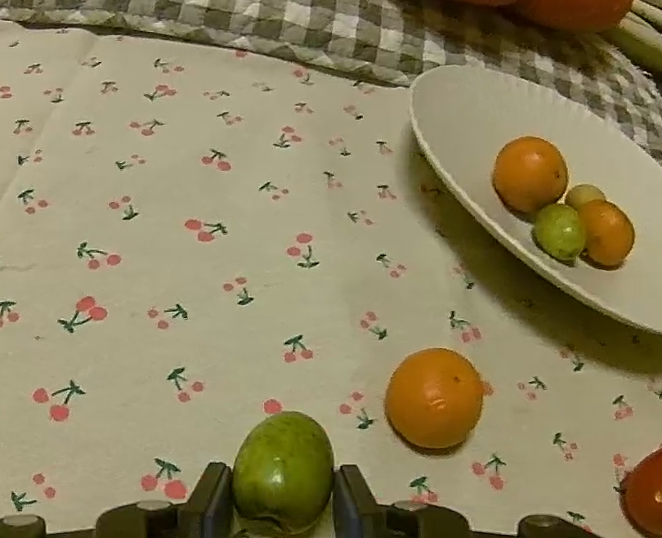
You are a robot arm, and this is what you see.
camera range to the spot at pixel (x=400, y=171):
32.5 cm
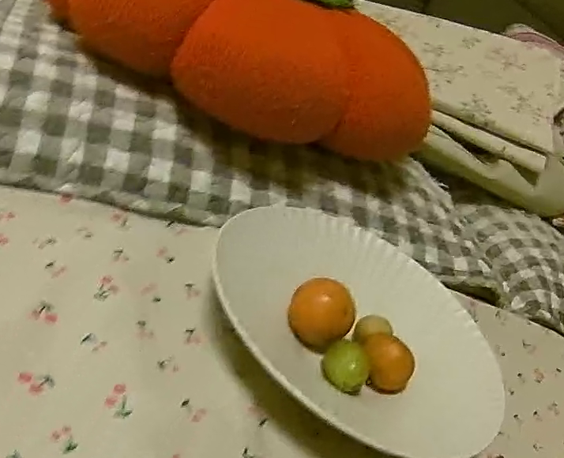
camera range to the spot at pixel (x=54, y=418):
24.4 cm
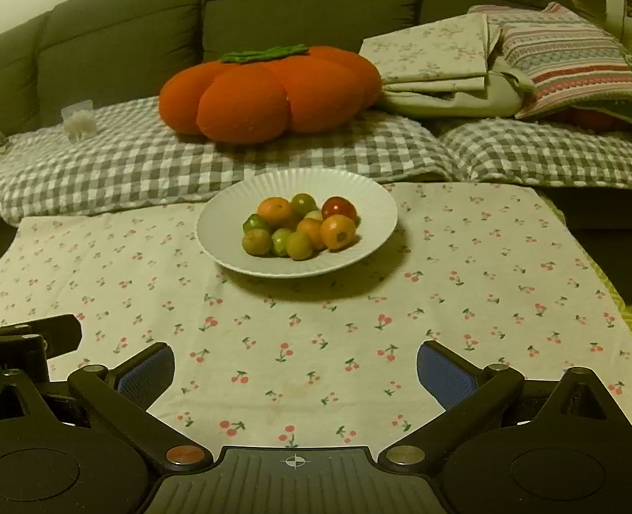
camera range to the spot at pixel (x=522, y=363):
26.4 cm
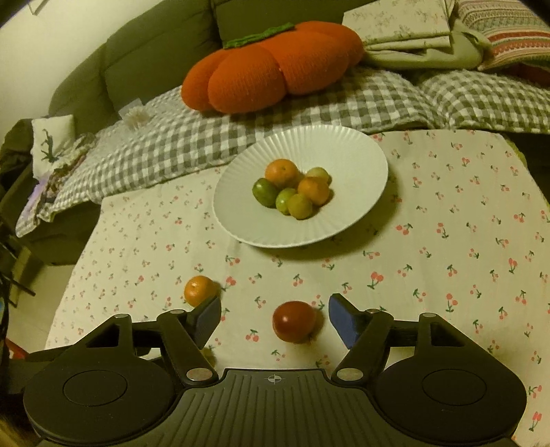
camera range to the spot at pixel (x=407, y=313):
19.6 cm
